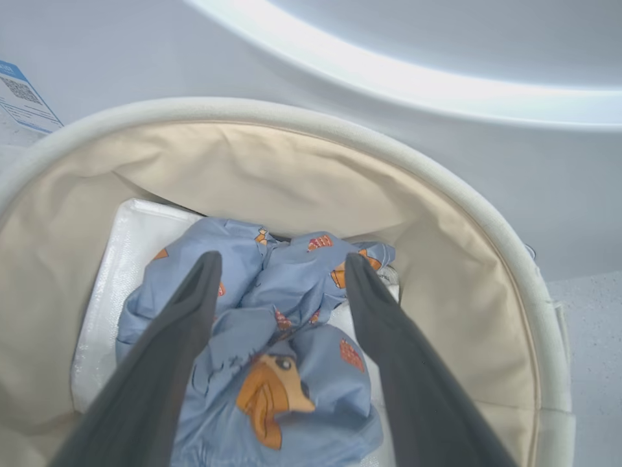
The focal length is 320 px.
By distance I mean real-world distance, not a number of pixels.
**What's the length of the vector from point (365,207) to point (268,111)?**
3.5 inches.

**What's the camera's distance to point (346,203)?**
8.5 inches.

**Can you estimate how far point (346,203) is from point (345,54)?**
3.6 inches.

